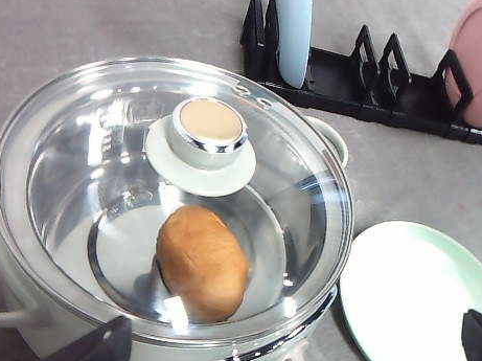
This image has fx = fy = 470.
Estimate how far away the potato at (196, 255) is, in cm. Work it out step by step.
Physical span ≈ 8.4 cm
Opposite edges: (168, 217), (236, 309)
Span in the image = sqrt((236 - 168)^2 + (309 - 217)^2) = 114 px
Distance from the camera = focal length * physical span / span in the image = 470 * 8.4 / 114 = 34.6 cm
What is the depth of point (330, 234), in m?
0.363
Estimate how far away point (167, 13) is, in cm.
67.0
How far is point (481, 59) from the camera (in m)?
0.654
